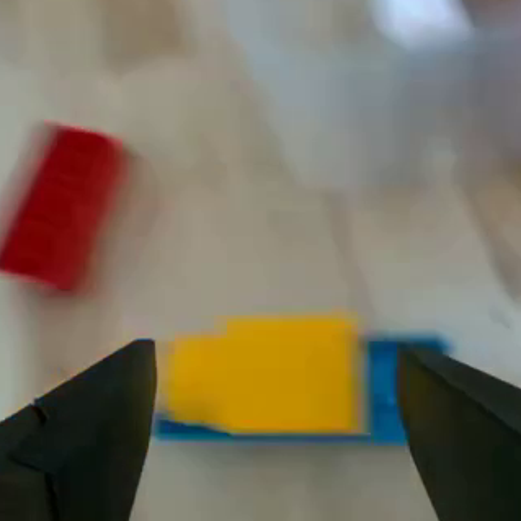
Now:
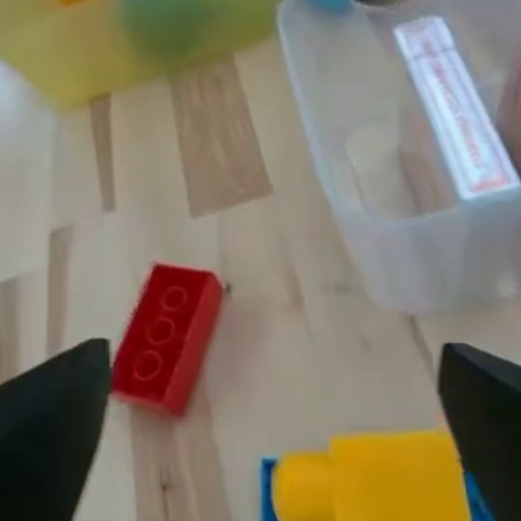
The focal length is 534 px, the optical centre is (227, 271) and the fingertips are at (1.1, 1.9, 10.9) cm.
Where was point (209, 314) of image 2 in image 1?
[109, 185]
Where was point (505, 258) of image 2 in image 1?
[443, 127]
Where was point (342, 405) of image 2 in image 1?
[247, 290]
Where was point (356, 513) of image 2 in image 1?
[245, 399]
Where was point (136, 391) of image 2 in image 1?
[24, 267]
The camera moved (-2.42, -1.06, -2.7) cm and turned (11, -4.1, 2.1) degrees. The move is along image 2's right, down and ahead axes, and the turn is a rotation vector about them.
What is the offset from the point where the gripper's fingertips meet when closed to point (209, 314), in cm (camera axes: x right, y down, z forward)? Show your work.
Match in image 1: (109, 185)
Lens distortion: small
Corrected for the turn = (109, 185) rotated by (-11, 4.1, -2.1) degrees = (149, 292)
Disparity in x = 149 - 209 = -60 px
Pixels from centre = 149 - 227 = -78 px
Depth = (focal length * move right - pixels from centre * move ahead) / disparity = (534 * (-2.42) - (-78) * (-2.7)) / (-60) = (-1292.28 - 210.6) / (-60) = -1502.88 / (-60) = 25.0 cm
Right of the camera = (x - centre x) * depth / focal length = (209 - 227) * 25.0 / 534 = -0.8 cm
Down from the camera = (y - centre y) * depth / focal length = (314 - 271) * 25.0 / 534 = 2.0 cm
From the fingertips = (right, down, depth) - fingertips = (-0.8, 2.0, 25.0) - (1.1, 1.9, 10.9) = (-1.9, 0.1, 14.1) cm
Would the fingertips close on that exact spot? no
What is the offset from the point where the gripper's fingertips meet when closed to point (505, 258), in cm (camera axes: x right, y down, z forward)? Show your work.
Match in image 1: (443, 127)
Lens distortion: small
Corrected for the turn = (443, 127) rotated by (-11, 4.1, -2.1) degrees = (477, 222)
Disparity in y = 222 - 258 = -36 px
Pixels from centre = 222 - 271 = -49 px
Depth = (focal length * move down - pixels from centre * move ahead) / disparity = (534 * (-1.06) - (-49) * (-2.7)) / (-36) = (-566.04 - 132.3) / (-36) = -698.34 / (-36) = 19.4 cm
Right of the camera = (x - centre x) * depth / focal length = (505 - 227) * 19.4 / 534 = 10.1 cm
Down from the camera = (y - centre y) * depth / focal length = (258 - 271) * 19.4 / 534 = -0.5 cm
From the fingertips = (right, down, depth) - fingertips = (10.1, -0.5, 19.4) - (1.1, 1.9, 10.9) = (9.0, -2.4, 8.5) cm
Would the fingertips close on that exact spot? no
